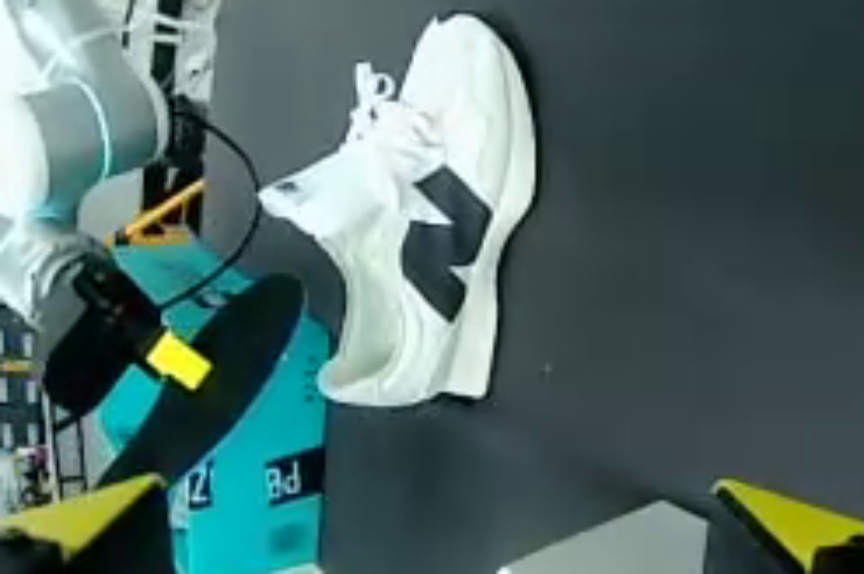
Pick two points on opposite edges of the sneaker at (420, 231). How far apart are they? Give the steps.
Physical size ≈ 25.9 cm
Endpoints: (365, 64), (476, 396)
Size in pixels = √((476 - 365)² + (396 - 64)²) = 350 px
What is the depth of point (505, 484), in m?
0.539
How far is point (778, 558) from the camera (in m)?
0.079
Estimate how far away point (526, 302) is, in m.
0.521
